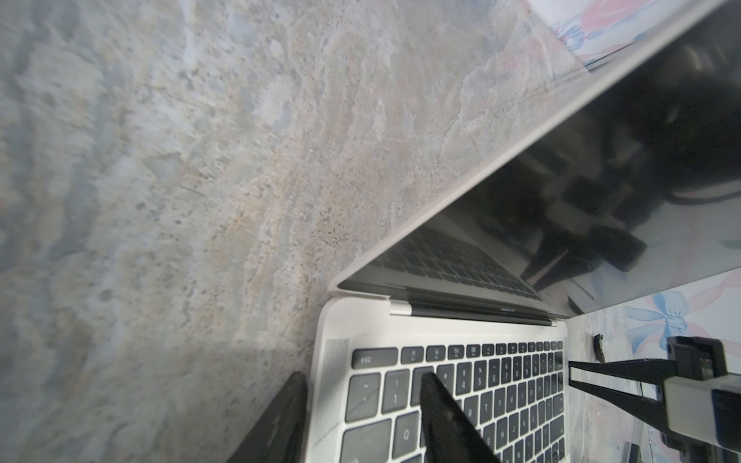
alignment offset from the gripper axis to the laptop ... 6.6 cm to the right and 4.7 cm up
